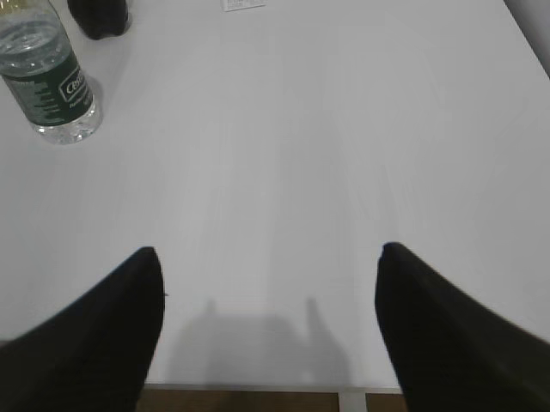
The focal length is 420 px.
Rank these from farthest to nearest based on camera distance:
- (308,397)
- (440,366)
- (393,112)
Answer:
(393,112)
(308,397)
(440,366)

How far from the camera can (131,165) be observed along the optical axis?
0.335 meters

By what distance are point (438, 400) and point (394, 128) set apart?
294 mm

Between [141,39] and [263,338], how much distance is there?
0.324m

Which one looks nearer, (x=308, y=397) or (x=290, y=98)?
(x=308, y=397)

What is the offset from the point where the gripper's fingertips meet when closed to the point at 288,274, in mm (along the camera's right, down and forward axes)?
(9, 30, 159)

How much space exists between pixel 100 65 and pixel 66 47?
0.119 metres

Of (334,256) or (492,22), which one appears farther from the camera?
(492,22)

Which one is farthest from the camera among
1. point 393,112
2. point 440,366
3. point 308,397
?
point 393,112

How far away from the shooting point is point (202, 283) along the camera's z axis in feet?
0.909

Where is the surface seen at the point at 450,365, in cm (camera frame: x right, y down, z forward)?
(3.2, 3.2, 7.8)

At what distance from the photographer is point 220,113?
1.206ft

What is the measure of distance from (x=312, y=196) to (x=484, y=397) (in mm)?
251

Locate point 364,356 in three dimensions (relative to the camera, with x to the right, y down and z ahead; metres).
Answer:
(0.052, 0.098, 0.251)

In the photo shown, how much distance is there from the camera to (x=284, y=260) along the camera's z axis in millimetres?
286

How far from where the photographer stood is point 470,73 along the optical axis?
39.2cm

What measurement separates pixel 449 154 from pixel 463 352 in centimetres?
29.0

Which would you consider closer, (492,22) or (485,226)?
(485,226)

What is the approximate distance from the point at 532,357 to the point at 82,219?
11.79 inches

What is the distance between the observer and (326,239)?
0.295 m

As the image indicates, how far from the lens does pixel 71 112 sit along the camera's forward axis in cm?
32.2

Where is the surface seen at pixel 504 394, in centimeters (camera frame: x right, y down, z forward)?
(3.2, 2.9, 6.0)

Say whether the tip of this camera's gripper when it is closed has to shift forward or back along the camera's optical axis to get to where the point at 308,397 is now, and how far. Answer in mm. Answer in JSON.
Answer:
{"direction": "forward", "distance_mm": 120}

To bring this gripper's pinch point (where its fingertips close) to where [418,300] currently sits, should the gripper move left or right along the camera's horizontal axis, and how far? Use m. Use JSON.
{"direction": "right", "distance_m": 0.032}

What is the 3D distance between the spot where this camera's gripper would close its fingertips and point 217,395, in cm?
15.3

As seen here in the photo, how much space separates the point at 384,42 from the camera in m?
0.422

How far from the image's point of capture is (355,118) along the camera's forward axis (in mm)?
362
